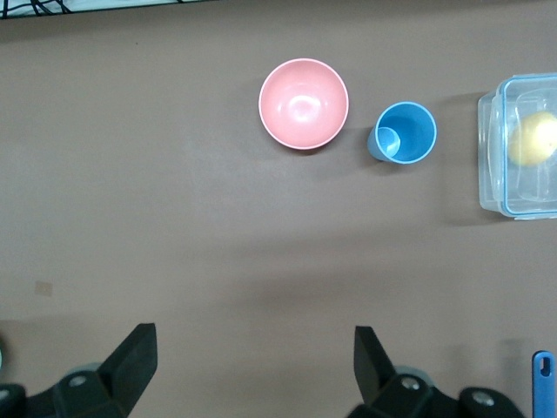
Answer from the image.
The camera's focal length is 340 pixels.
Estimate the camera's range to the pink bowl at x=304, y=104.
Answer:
54.6 centimetres
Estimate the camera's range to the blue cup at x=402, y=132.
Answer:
53.8 centimetres
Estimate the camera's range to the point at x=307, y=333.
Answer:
57.6 centimetres
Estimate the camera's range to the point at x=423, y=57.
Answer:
54.8 centimetres
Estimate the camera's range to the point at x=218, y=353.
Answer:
58.1 centimetres
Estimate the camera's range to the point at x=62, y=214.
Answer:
57.2 centimetres
